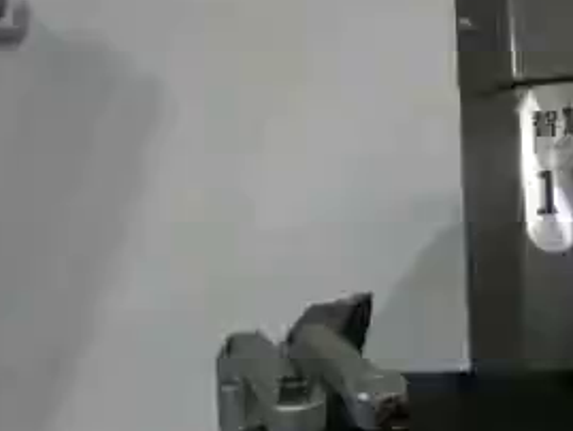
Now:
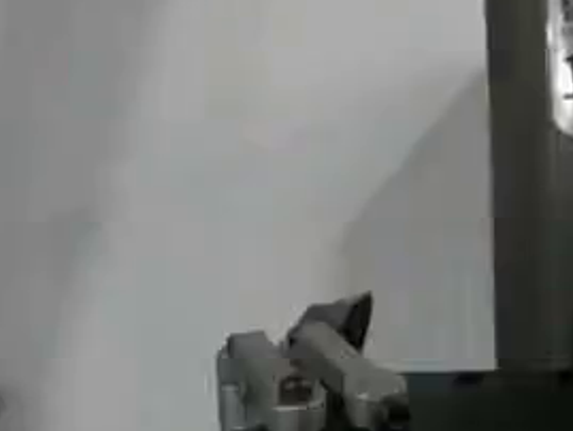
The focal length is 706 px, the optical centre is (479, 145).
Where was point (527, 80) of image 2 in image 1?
[500, 197]
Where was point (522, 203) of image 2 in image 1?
[498, 327]
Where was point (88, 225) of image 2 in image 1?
[65, 363]
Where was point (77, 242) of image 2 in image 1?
[52, 381]
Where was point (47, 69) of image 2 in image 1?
[39, 202]
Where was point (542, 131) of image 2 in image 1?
[516, 249]
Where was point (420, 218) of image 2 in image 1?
[410, 350]
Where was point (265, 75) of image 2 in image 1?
[255, 205]
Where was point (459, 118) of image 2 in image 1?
[450, 244]
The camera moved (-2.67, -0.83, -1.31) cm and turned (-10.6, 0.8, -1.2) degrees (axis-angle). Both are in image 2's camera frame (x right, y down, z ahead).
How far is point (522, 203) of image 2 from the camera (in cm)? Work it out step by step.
Match in image 1: (498, 327)
Lens distortion: small
With the camera's turn undone = (498, 327) rotated by (10.6, -0.8, 1.2) degrees = (485, 193)
Disparity in x = 485 - 522 = -37 px
Pixels from centre = 485 - 479 = 6 px
Depth = (focal length * move right - pixels from centre * move ahead) / disparity = (706 * (-2.67) - 6 * (-1.31)) / (-37) = (-1885.02 - (-7.86)) / (-37) = -1877.16 / (-37) = 50.7 cm
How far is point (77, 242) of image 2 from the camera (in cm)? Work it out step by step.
Match in image 1: (52, 381)
Lens distortion: small
With the camera's turn undone = (52, 381) rotated by (10.6, -0.8, 1.2) degrees = (53, 235)
Disparity in x = 53 - 77 = -24 px
Pixels from centre = 53 - 479 = -426 px
Depth = (focal length * move right - pixels from centre * move ahead) / disparity = (706 * (-2.67) - (-426) * (-1.31)) / (-24) = (-1885.02 - 558.06) / (-24) = -2443.08 / (-24) = 101.8 cm
